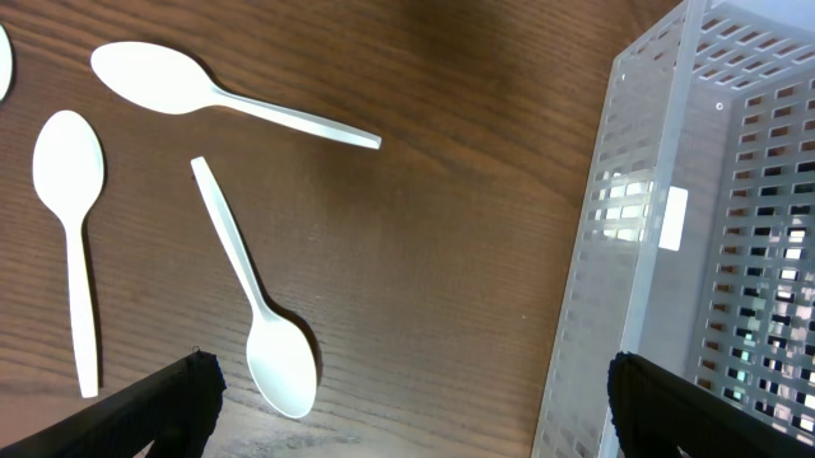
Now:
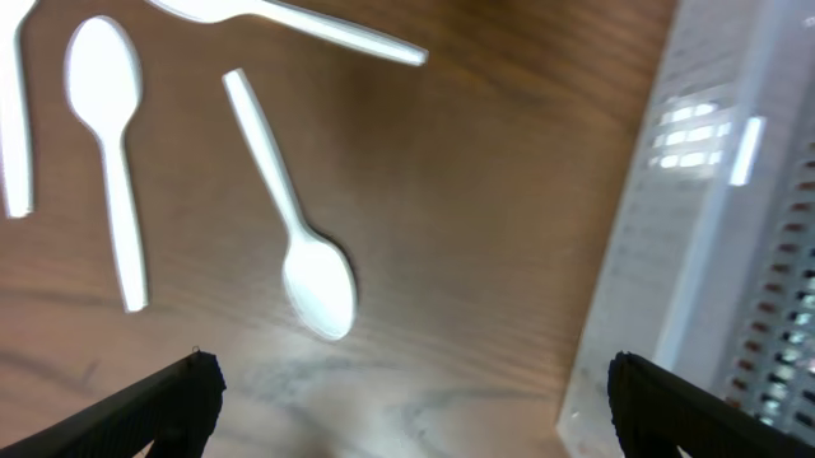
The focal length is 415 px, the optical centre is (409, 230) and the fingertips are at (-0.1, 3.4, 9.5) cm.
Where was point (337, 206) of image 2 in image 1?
[297, 284]
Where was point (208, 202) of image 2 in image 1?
[169, 283]
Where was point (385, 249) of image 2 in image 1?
[345, 324]
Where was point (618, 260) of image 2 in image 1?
[569, 325]
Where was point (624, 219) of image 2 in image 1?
[572, 285]
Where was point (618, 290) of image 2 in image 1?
[571, 355]
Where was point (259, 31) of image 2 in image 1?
[224, 121]
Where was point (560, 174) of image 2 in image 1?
[513, 246]
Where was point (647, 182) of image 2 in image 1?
[590, 250]
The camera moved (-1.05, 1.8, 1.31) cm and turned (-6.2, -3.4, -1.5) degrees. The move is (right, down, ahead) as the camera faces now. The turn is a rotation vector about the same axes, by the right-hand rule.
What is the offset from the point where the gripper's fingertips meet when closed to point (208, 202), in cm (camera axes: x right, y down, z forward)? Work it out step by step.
In image 1: (169, 283)
Lens distortion: small
Corrected for the turn = (169, 283) rotated by (6.2, 3.4, 1.5) degrees = (202, 231)
Disparity in y = 231 - 202 = 29 px
Pixels from centre = 231 - 230 = 1 px
Depth = (focal length * move down - pixels from centre * move ahead) / disparity = (415 * 1.8 - 1 * 1.31) / 29 = (747 - 1.31) / 29 = 745.69 / 29 = 25.7 cm
Right of the camera ≈ -12.6 cm
Down from the camera ≈ -1.7 cm
From the fingertips = (right, down, depth) - fingertips = (-12.6, -1.7, 25.7) - (-0.1, 3.4, 9.5) = (-12.5, -5.1, 16.2) cm
Between the fingers? no
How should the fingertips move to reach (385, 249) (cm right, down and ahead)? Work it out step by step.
In image 1: (345, 324)
Lens distortion: small
Corrected for the turn = (345, 324) rotated by (6.2, 3.4, 1.5) degrees = (369, 276)
Disparity in y = 276 - 249 = 27 px
Pixels from centre = 276 - 230 = 46 px
Depth = (focal length * move down - pixels from centre * move ahead) / disparity = (415 * 1.8 - 46 * 1.31) / 27 = (747 - 60.26) / 27 = 686.74 / 27 = 25.4 cm
Right of the camera = (x - centre x) * depth / focal length = (385 - 409) * 25.4 / 415 = -1.5 cm
Down from the camera = (y - centre y) * depth / focal length = (249 - 230) * 25.4 / 415 = 1.2 cm
From the fingertips = (right, down, depth) - fingertips = (-1.5, 1.2, 25.4) - (-0.1, 3.4, 9.5) = (-1.4, -2.2, 15.9) cm
Between the fingers? no
